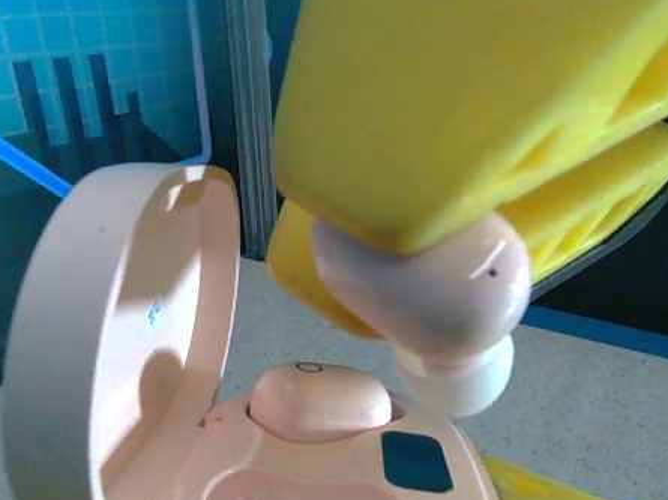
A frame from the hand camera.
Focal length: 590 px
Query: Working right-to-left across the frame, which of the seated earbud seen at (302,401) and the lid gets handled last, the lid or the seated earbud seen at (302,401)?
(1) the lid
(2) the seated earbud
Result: 1
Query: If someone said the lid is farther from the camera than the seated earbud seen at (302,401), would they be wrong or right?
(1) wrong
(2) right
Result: 1
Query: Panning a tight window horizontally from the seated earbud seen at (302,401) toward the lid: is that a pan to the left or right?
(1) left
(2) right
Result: 1
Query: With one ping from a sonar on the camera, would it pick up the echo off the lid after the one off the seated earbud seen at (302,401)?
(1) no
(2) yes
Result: 1
